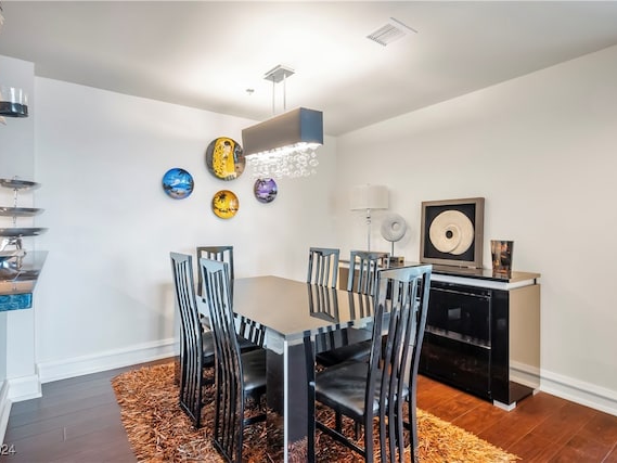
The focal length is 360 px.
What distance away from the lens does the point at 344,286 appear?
4.00 m

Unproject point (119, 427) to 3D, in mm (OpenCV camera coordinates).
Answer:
(-1251, 1299, 2338)

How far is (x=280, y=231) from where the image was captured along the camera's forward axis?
15.0 feet

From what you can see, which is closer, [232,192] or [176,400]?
[176,400]

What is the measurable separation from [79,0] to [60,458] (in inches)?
104

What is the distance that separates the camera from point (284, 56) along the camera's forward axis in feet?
8.78

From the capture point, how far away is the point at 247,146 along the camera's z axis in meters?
2.85

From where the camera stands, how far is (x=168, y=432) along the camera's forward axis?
2275 millimetres

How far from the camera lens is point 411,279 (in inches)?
68.1

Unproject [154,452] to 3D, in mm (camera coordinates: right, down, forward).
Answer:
(-902, 1294, 2070)

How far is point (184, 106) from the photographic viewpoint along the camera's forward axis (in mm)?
3790

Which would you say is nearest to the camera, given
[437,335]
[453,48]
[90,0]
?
[90,0]

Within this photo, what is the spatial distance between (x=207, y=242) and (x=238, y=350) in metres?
2.24

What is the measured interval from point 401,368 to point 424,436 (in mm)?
829

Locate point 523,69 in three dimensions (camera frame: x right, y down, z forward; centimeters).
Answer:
(177, -133, 298)

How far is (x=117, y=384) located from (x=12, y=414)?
69 cm

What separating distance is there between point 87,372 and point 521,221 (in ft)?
13.4

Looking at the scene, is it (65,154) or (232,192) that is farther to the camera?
(232,192)

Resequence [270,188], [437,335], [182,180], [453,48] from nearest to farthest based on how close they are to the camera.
[453,48] → [437,335] → [182,180] → [270,188]

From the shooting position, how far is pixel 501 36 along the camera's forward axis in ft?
8.02

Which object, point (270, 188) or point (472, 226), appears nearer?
point (472, 226)

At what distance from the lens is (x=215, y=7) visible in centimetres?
208

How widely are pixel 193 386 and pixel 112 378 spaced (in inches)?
44.5
